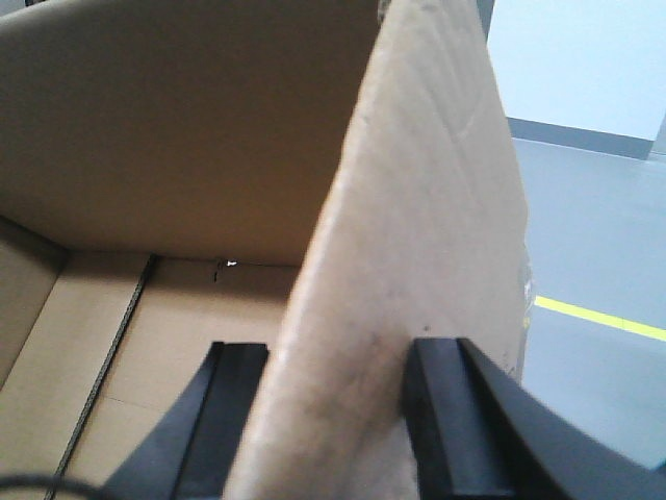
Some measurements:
Distance between the spot at pixel x=213, y=67 and the spot at pixel x=126, y=319 please
(1) 438 mm (2) 256 mm
2
From where this photo was taken, how far away is the spot at pixel x=431, y=363?
(1) 173 mm (2) 303 mm (3) 98 mm
3
From this vantage point, how far off is the spot at pixel x=213, y=67?
(1) 112 mm (2) 220 mm
2
